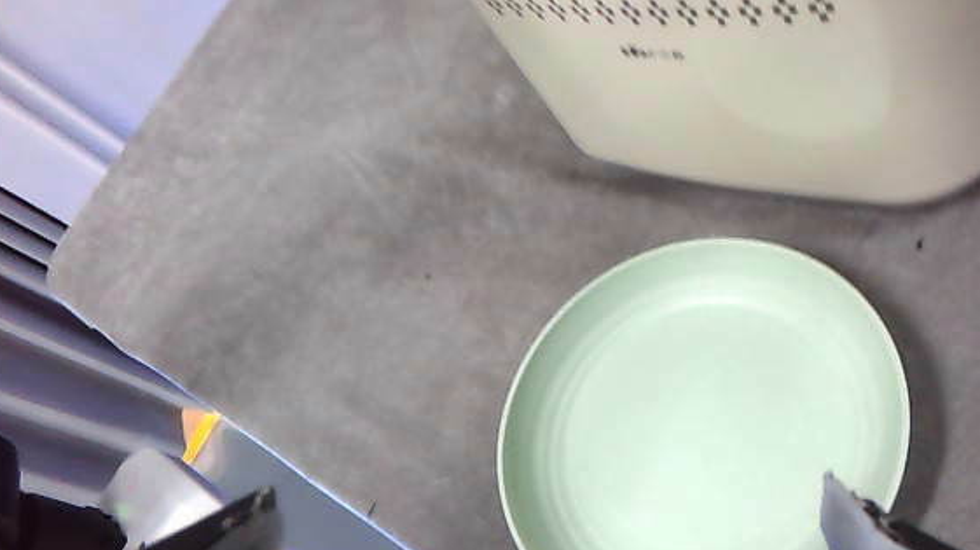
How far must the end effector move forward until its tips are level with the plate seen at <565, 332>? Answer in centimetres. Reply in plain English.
The fingertips would come level with the plate seen at <565, 332> after a forward move of 29.1 cm.

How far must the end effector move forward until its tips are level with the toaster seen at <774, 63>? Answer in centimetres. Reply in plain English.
The fingertips would come level with the toaster seen at <774, 63> after a forward move of 21.8 cm.

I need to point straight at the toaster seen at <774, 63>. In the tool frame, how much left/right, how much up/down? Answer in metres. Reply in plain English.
To line the gripper up with the toaster seen at <774, 63> in its own frame, it should move 0.085 m to the right and 0.068 m up.

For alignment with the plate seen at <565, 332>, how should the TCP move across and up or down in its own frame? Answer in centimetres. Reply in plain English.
The alignment correction needed for the plate seen at <565, 332> in the gripper's own frame is 0.3 cm to the right and 7.1 cm down.

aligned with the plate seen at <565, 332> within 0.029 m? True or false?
false

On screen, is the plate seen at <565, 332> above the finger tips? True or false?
True.

